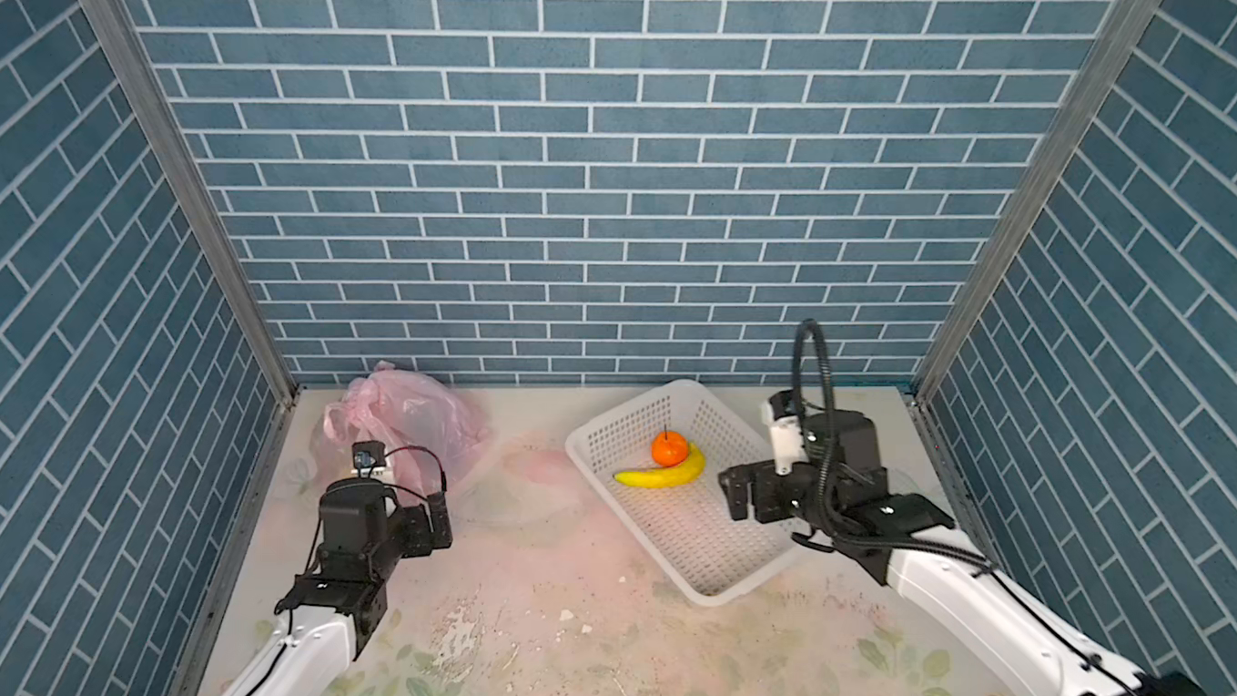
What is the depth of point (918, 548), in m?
0.552
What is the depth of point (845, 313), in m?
1.163
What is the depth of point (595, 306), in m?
1.146
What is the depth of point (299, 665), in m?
0.533
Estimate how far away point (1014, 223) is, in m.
0.996
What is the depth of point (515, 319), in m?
1.165
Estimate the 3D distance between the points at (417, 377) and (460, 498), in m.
0.205
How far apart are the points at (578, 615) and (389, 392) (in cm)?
44.7
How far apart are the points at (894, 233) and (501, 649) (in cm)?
85.9
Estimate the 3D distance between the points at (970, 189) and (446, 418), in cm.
85.4
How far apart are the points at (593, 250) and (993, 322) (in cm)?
65.5
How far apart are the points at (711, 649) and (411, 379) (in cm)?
60.2
